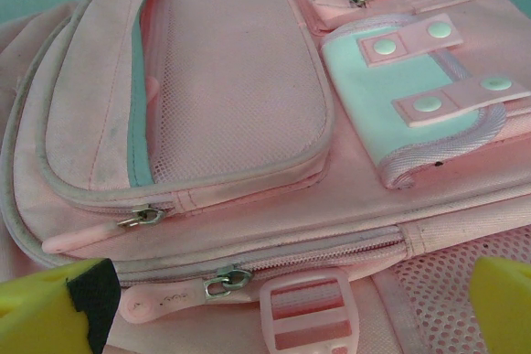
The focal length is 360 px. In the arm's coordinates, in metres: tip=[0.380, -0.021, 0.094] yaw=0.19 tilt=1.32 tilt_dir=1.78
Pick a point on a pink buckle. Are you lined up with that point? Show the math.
Pink buckle: at (306, 315)
Going straight down, the gripper lands at: (302, 337)
Error right in the image ≈ 0.001 m
Error up in the image ≈ 0.007 m
Image right, in the arm's axes = (cos(yaw), sin(yaw)) = (cos(0.19), sin(0.19)) = (0.982, 0.189)
Image up, in the arm's axes = (-sin(yaw), cos(yaw)) = (-0.189, 0.982)
Move = error right · image right + error up · image up = 0.001 · (0.982, 0.189) + 0.007 · (-0.189, 0.982) = (0.000, 0.007) m
New position = tip + move = (0.380, -0.021) + (0.000, 0.007) = (0.380, -0.014) m
Distance to move = √(0.000² + 0.007²) = 0.007 m
Lined up (within 0.02 m)? 0.007 < 0.02, so yes
